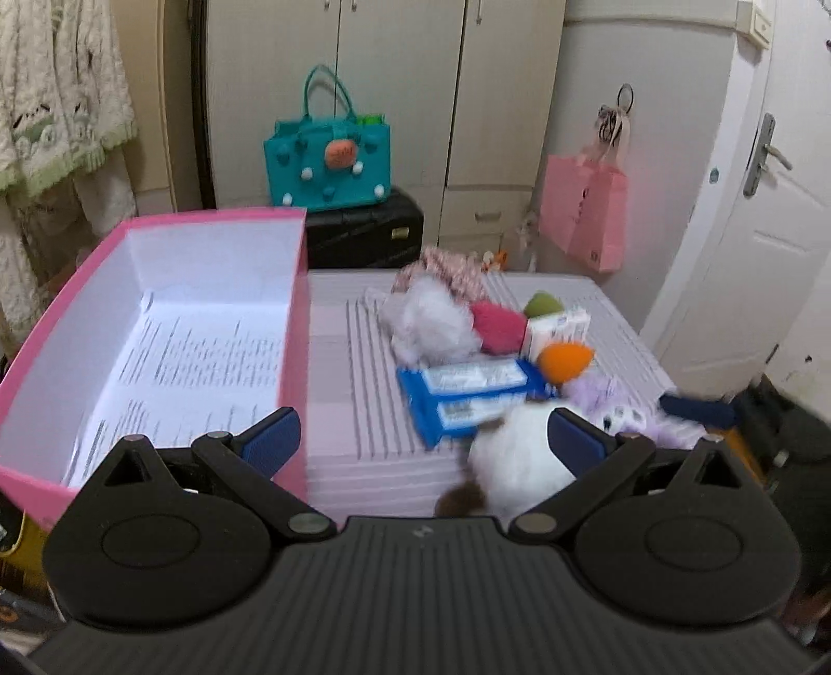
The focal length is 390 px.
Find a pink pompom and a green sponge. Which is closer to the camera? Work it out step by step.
Pink pompom: at (500, 326), depth ≈ 36.4 cm
Green sponge: at (544, 303), depth ≈ 40.2 cm
Depths: 36.4 < 40.2
Closer to the camera: pink pompom
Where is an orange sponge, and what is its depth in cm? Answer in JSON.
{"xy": [561, 362], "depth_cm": 33.6}
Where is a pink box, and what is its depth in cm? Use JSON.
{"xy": [177, 334], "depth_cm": 34.3}
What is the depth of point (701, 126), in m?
0.59
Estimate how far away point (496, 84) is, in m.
1.01
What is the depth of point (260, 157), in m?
0.94
